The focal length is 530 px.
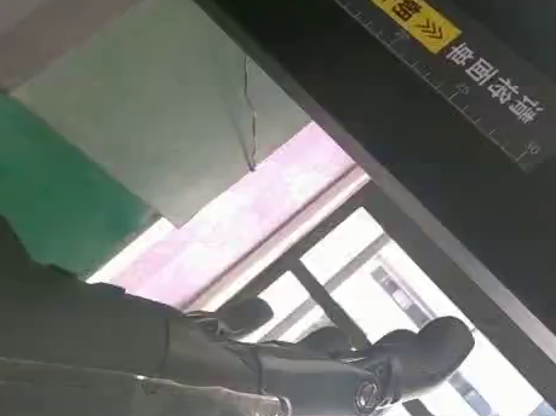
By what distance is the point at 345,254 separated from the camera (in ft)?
9.716

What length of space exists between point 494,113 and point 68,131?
0.376 m

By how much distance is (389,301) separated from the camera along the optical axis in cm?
283.0

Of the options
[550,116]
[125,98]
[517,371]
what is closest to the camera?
[550,116]

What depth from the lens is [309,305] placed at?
2.965 m

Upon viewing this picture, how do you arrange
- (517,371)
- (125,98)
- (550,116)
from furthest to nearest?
(517,371) → (125,98) → (550,116)

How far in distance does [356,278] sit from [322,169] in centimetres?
65.6

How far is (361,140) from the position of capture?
277 mm

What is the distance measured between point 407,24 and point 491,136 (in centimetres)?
8.5

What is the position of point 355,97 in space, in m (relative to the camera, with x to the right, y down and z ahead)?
(0.043, -0.061, 0.287)

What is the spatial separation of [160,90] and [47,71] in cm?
11.3

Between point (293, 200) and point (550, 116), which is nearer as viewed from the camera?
point (550, 116)

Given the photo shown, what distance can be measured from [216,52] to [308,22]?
0.725 ft

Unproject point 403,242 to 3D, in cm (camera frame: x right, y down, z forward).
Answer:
(69.6, 19.0, 283.4)

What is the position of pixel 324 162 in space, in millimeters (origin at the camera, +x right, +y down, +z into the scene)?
(240, -233, 2676)

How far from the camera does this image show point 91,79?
1.491ft

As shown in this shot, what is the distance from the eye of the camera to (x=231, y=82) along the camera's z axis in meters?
0.571

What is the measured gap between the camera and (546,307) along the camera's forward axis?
226mm

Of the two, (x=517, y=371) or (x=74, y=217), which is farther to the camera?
(x=517, y=371)

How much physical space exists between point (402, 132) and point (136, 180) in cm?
40.9

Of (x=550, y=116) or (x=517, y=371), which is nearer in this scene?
(x=550, y=116)

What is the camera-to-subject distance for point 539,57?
10.53 inches

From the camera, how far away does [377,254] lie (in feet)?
9.533
